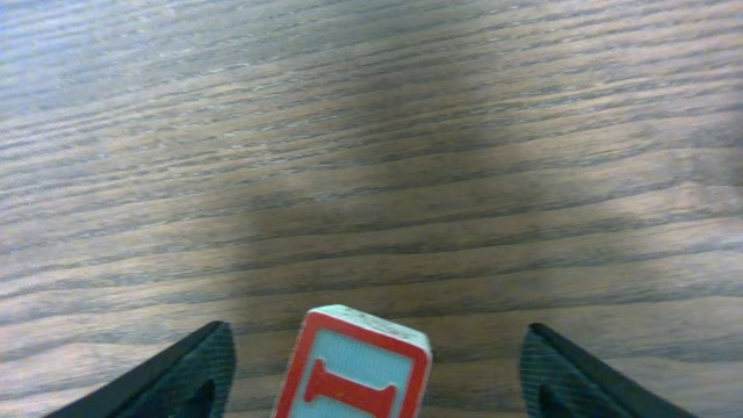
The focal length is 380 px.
Measured left/right from the fingertips, the block sits 2 millimetres left.
